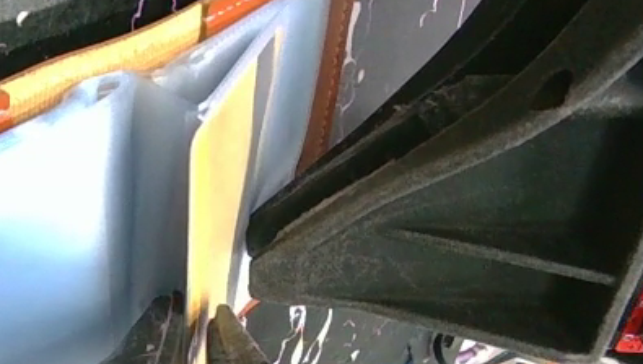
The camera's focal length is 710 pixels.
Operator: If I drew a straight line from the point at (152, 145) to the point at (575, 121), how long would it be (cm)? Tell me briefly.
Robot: From the point at (152, 145) to the point at (575, 121) it is 8.1 cm.
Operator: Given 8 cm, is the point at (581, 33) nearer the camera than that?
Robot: No
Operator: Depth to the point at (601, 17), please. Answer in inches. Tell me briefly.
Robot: From the lens, the point at (601, 17) is about 5.4 in away.
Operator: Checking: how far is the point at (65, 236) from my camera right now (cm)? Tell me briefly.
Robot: The distance from the camera to the point at (65, 236) is 12.1 cm.
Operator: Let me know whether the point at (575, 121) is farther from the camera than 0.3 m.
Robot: No
